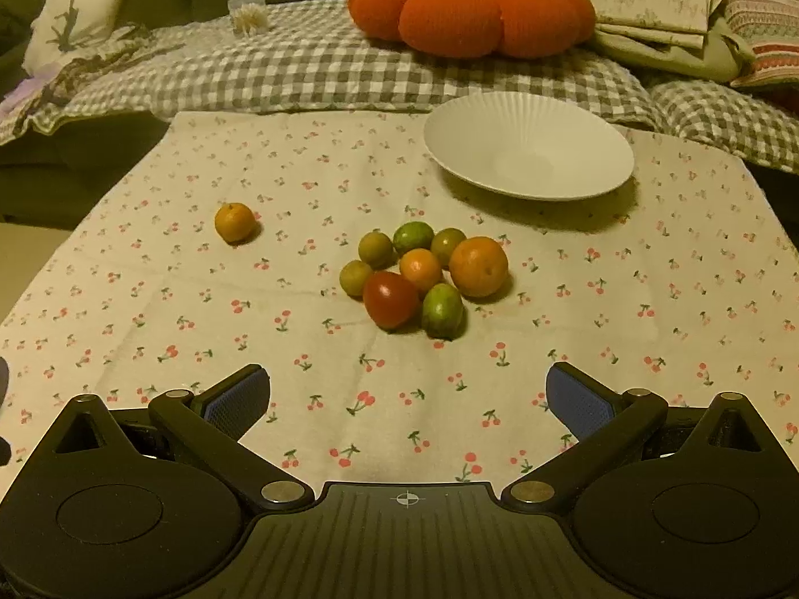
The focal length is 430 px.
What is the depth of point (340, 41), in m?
0.548
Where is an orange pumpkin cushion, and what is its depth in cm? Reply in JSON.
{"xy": [471, 10], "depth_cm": 44.1}
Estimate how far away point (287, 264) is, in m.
0.336
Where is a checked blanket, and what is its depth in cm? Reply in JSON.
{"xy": [323, 65], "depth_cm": 51.9}
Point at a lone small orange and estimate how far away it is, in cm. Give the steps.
Position in the image: (235, 223)
Edge pixels: (220, 236), (249, 207)
Apparent size = sqrt((249 - 220)^2 + (236 - 207)^2) = 41 px
Physical size ≈ 3.5 cm
Depth = focal length * physical size / apparent size = 430 * 3.5 / 41 = 36.7 cm
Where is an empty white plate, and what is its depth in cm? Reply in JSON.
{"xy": [528, 152], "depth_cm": 44.0}
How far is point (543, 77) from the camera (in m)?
0.494
